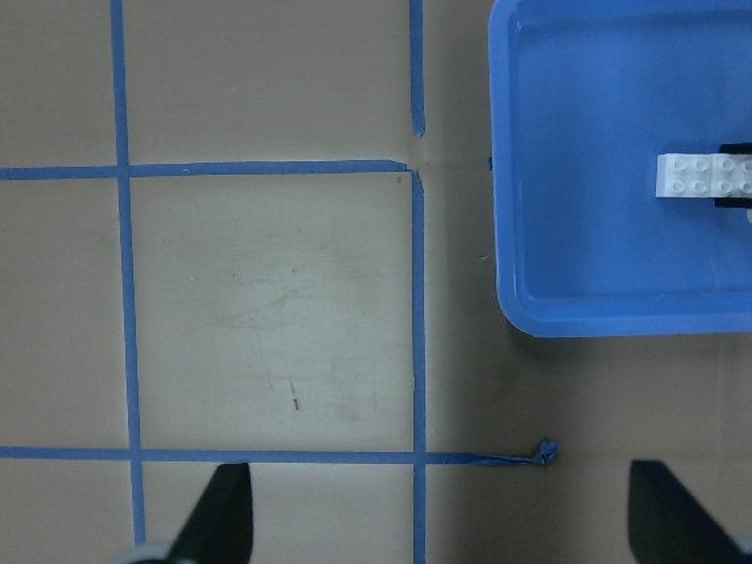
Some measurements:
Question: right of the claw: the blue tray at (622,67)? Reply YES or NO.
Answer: YES

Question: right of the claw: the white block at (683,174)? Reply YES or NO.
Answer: YES

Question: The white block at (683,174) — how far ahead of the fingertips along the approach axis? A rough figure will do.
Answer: approx. 31 centimeters

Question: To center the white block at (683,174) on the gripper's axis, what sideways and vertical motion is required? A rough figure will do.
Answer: right by 20 centimeters, up by 8 centimeters

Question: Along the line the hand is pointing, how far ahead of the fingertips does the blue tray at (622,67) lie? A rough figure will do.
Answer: approx. 33 centimeters

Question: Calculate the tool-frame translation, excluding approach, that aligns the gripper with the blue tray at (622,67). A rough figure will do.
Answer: right by 16 centimeters, up by 16 centimeters

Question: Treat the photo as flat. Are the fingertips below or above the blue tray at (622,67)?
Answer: below

